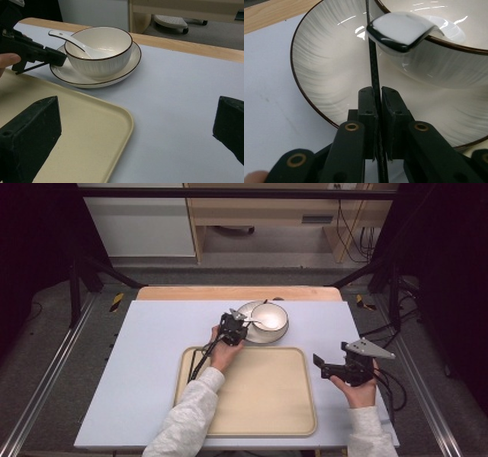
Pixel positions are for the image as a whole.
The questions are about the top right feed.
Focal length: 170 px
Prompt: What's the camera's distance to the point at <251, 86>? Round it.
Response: 14 centimeters.

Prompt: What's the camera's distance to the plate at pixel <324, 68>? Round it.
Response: 14 centimeters.

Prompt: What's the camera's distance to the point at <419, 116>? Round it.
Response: 12 centimeters.

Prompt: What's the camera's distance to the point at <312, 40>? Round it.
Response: 15 centimeters.

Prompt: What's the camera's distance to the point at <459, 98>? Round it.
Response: 13 centimeters.

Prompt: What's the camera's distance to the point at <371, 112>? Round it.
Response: 8 centimeters.

